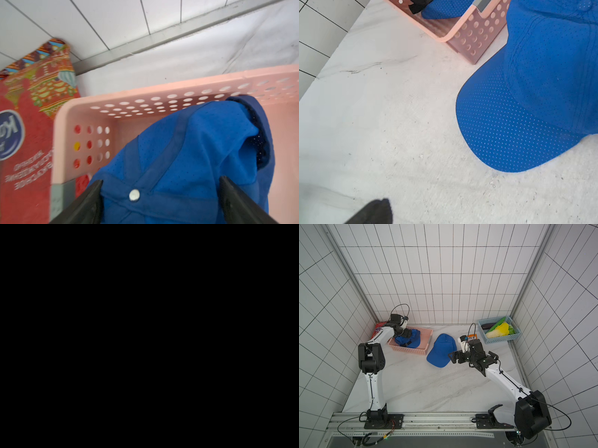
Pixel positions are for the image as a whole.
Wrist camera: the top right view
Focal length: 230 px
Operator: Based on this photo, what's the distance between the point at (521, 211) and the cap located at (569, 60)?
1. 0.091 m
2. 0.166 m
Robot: 2. 0.166 m
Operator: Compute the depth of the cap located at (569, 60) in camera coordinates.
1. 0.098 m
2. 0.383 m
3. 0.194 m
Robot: 3. 0.194 m
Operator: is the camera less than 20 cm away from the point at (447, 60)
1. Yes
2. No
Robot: 2. No
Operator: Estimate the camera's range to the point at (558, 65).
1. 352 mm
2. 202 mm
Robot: 2. 202 mm
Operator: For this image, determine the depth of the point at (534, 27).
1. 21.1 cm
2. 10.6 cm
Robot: 1. 21.1 cm
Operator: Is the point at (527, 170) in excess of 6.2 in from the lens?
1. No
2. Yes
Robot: 2. Yes
